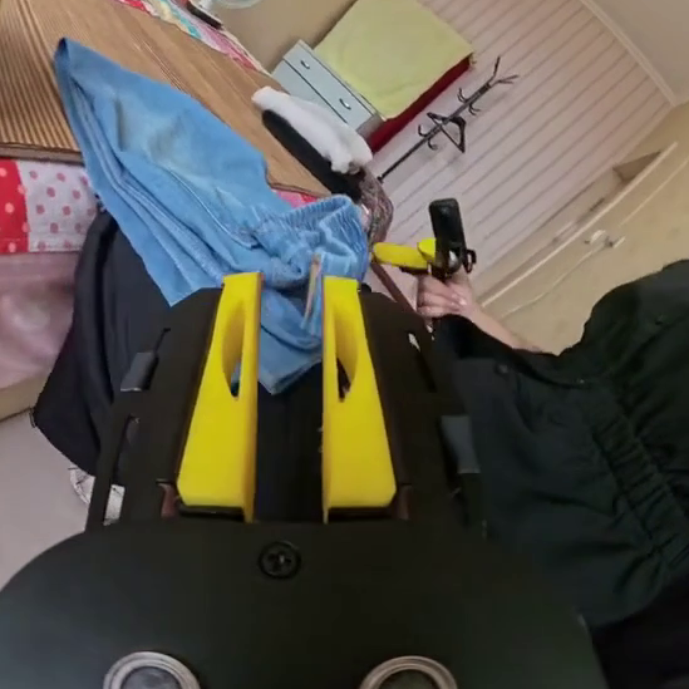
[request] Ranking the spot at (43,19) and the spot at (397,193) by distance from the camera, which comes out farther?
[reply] The spot at (397,193).
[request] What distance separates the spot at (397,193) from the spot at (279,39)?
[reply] Roughly 156 centimetres.
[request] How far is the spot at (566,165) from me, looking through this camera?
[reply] It's 232 centimetres away.
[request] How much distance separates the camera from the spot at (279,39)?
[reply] 190 centimetres, roughly.
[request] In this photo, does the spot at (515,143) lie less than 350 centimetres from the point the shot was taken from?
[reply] Yes.
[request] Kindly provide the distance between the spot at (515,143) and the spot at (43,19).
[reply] Close to 302 centimetres.
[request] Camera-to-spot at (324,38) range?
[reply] 213 centimetres, roughly.
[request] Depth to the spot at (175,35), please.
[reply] About 67 centimetres.
